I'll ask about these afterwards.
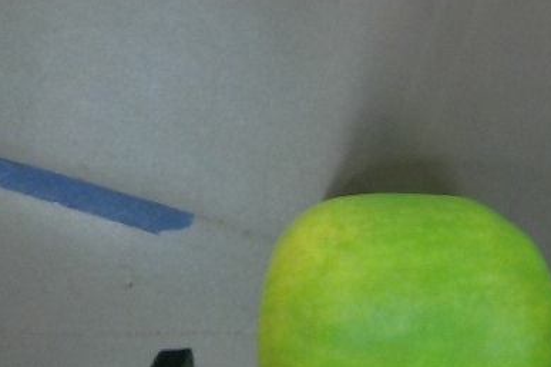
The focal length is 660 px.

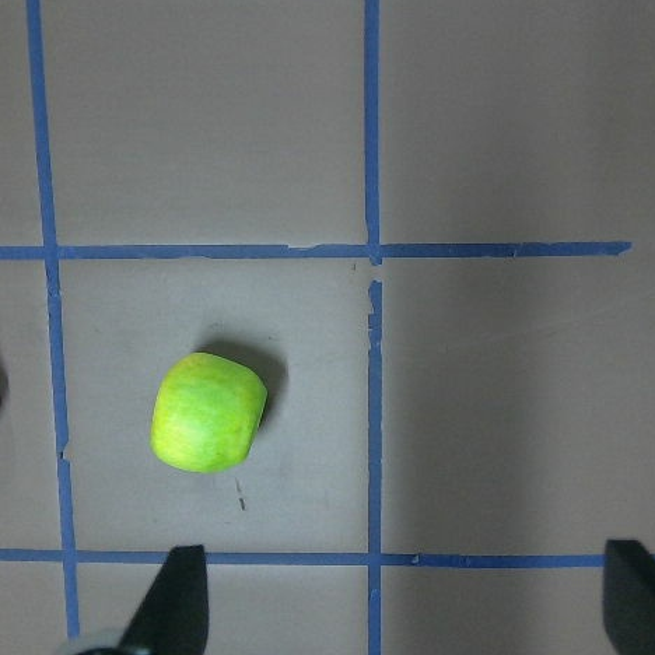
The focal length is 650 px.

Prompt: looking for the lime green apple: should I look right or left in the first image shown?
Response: right

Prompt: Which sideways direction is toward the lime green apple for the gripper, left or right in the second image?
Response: left

